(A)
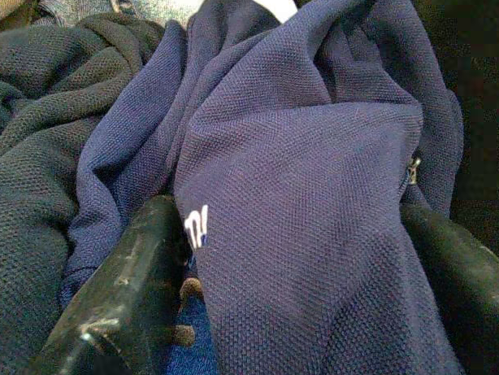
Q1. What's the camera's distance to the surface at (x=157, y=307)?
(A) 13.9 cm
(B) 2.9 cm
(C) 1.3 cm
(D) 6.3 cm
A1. D

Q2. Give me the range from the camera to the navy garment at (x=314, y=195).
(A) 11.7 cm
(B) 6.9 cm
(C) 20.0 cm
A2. B

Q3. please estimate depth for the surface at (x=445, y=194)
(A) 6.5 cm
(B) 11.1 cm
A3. B

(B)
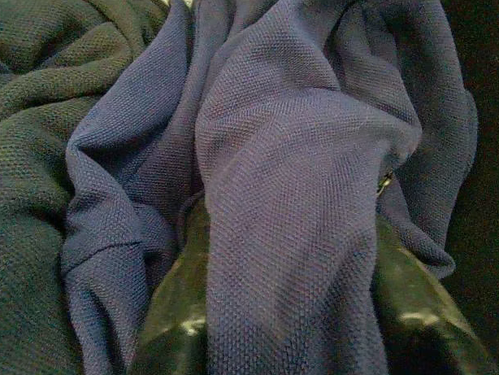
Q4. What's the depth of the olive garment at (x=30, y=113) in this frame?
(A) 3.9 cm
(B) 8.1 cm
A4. B

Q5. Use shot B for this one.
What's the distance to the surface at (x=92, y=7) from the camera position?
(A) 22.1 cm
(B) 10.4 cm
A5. B

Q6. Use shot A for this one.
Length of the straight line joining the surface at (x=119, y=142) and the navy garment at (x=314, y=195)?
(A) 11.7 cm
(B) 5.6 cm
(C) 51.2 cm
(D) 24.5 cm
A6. B

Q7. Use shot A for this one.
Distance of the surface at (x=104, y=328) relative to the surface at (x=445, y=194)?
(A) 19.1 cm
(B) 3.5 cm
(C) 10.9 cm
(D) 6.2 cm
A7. C

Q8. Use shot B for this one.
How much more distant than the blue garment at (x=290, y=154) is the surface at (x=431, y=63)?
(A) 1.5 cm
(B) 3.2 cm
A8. B

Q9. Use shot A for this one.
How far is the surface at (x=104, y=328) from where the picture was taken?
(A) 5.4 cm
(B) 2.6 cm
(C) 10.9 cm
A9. A

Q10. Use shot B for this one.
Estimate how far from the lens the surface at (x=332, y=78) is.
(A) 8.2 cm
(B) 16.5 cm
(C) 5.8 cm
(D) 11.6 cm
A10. A

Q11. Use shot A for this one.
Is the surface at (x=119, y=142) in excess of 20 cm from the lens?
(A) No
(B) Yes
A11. A

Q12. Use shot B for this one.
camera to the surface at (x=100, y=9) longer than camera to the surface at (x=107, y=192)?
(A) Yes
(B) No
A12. A

